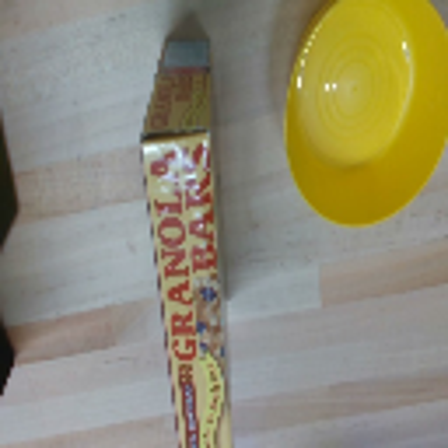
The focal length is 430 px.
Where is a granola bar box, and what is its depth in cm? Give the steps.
Position in the image: (194, 264)
Edges: (154, 239), (214, 236)
Size in pixels = √((214 - 154)² + (239 - 236)²) = 60 px
Real size ≈ 2.7 cm
Distance = focal length × real size / size in pixels = 430 × 2.7 / 60 = 19.4 cm
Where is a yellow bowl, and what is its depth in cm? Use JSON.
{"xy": [372, 110], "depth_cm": 32.2}
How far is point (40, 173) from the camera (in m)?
0.333
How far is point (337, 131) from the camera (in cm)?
32.5
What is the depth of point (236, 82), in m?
0.311
